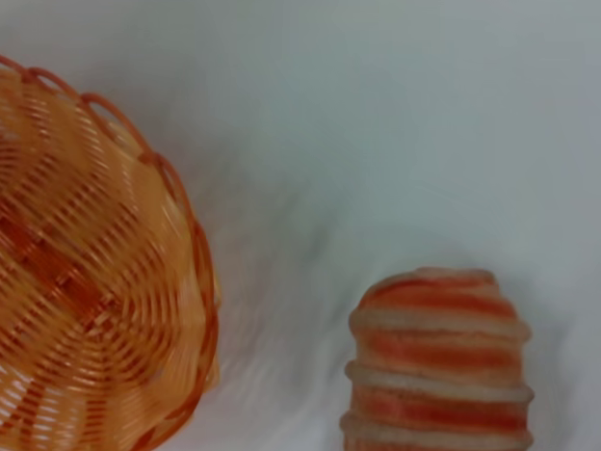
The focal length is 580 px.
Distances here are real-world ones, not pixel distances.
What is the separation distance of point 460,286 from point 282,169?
94mm

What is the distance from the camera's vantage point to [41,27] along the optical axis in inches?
11.30

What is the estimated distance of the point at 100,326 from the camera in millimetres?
236

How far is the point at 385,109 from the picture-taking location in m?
0.250

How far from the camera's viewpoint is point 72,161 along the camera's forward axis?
0.824ft

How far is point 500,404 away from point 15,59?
0.860ft

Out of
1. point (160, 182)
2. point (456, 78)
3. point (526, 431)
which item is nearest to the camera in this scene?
point (526, 431)

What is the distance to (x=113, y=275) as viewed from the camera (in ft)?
0.787

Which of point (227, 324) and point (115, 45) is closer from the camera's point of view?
point (227, 324)

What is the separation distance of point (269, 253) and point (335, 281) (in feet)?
0.100

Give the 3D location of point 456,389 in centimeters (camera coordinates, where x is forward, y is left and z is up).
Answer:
(18.5, -4.9, -5.2)

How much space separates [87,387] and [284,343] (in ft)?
0.260

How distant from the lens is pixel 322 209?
0.245 m

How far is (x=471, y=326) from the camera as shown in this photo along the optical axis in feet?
0.631

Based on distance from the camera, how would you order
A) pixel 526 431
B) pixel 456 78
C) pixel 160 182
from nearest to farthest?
pixel 526 431 → pixel 160 182 → pixel 456 78

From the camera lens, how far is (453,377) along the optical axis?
0.612ft

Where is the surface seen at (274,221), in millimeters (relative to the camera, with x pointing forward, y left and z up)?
(248, 11, 2)

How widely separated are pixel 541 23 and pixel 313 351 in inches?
6.58

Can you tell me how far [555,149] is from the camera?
0.235 metres

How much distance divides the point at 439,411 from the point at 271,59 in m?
0.166

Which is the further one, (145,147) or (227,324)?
(227,324)

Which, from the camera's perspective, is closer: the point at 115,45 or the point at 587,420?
the point at 587,420

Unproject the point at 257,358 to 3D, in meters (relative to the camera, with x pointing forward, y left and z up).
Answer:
(0.236, 0.017, -0.054)
